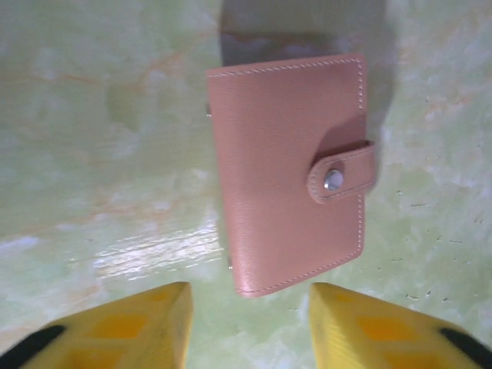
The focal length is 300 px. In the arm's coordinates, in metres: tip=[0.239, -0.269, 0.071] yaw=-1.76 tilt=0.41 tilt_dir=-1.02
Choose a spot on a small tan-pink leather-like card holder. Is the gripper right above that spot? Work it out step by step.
Small tan-pink leather-like card holder: at (288, 174)
Where the gripper would land: (212, 216)
Gap right in the picture ≈ 0.029 m
Gap up in the picture ≈ 0.025 m
Picture right, in the arm's axes = (cos(yaw), sin(yaw)) = (cos(-1.76), sin(-1.76)) = (-0.188, -0.982)
Picture up, in the arm's axes = (-sin(yaw), cos(yaw)) = (0.982, -0.188)
Move = gap right · picture right + gap up · picture up = 0.029 · (-0.188, -0.982) + 0.025 · (0.982, -0.188) = (0.019, -0.033) m
New position = tip + move = (0.239, -0.269) + (0.019, -0.033) = (0.258, -0.302) m
Distance to move = √(0.019² + (-0.033)²) = 0.038 m
Lined up (within 0.02 m)? 0.038 ≥ 0.02, so no
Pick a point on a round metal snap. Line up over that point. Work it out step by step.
Round metal snap: at (334, 179)
Where the gripper would land: (212, 216)
Gap right in the picture ≈ 0.050 m
Gap up in the picture ≈ 0.023 m
Picture right, in the arm's axes = (cos(yaw), sin(yaw)) = (cos(-1.76), sin(-1.76)) = (-0.188, -0.982)
Picture up, in the arm's axes = (-sin(yaw), cos(yaw)) = (0.982, -0.188)
Move = gap right · picture right + gap up · picture up = 0.050 · (-0.188, -0.982) + 0.023 · (0.982, -0.188) = (0.013, -0.053) m
New position = tip + move = (0.239, -0.269) + (0.013, -0.053) = (0.252, -0.322) m
Distance to move = √(0.013² + (-0.053)²) = 0.055 m
Lined up to begin with (within 0.02 m)? 0.055 ≥ 0.02, so no
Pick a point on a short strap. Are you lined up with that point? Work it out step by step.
Short strap: at (350, 169)
Where the gripper would land: (212, 216)
Gap right in the picture ≈ 0.059 m
Gap up in the picture ≈ 0.026 m
Picture right, in the arm's axes = (cos(yaw), sin(yaw)) = (cos(-1.76), sin(-1.76)) = (-0.188, -0.982)
Picture up, in the arm's axes = (-sin(yaw), cos(yaw)) = (0.982, -0.188)
Move = gap right · picture right + gap up · picture up = 0.059 · (-0.188, -0.982) + 0.026 · (0.982, -0.188) = (0.014, -0.063) m
New position = tip + move = (0.239, -0.269) + (0.014, -0.063) = (0.253, -0.332) m
Distance to move = √(0.014² + (-0.063)²) = 0.065 m
Lined up (within 0.02 m)? 0.065 ≥ 0.02, so no
